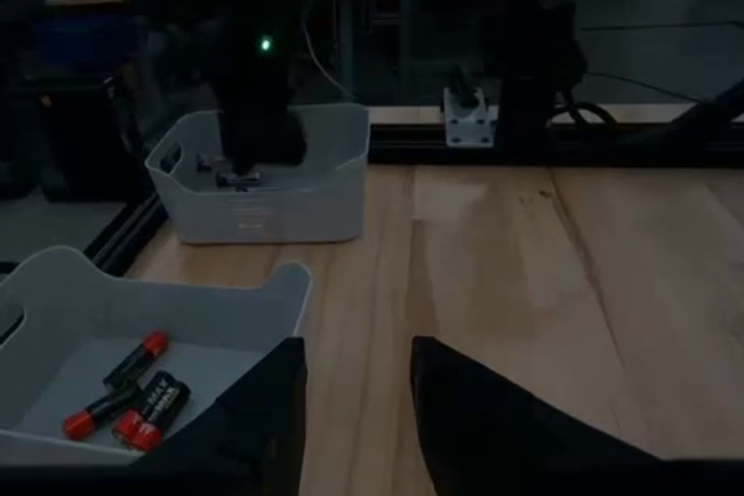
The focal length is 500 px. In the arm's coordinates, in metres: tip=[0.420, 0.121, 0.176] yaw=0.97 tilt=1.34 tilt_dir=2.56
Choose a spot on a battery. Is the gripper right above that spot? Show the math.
Battery: pixel (152, 346)
Where the gripper would land: below the picture
Offset right in the picture: about -0.134 m
Offset up in the picture: about 0.176 m
Picture right, in the arm's axes = (cos(yaw), sin(yaw)) = (cos(0.97), sin(0.97)) = (0.565, 0.825)
Picture up, in the arm's axes = (-sin(yaw), cos(yaw)) = (-0.825, 0.565)
Move = offset right * picture right + offset up * picture up = -0.134 * (0.565, 0.825) + 0.176 * (-0.825, 0.565) = (-0.221, -0.011) m
Goal = tip + move = (0.420, 0.121) + (-0.221, -0.011) = (0.199, 0.110) m
Length of the move = sqrt((-0.221)^2 + (-0.011)^2) = 0.221 m
Lined up (within 0.02 m)? 0.221 >= 0.02, so no
